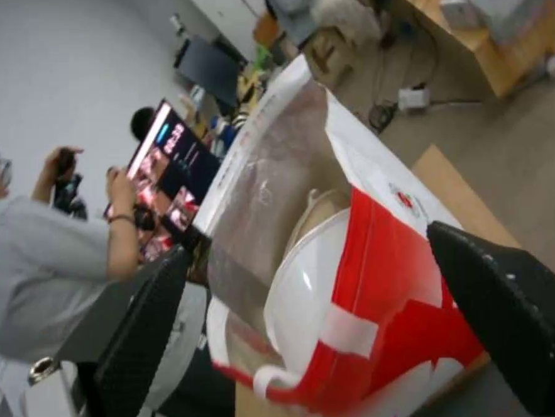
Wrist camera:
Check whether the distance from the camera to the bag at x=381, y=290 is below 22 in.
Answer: Yes
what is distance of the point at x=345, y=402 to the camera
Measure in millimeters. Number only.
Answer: 277
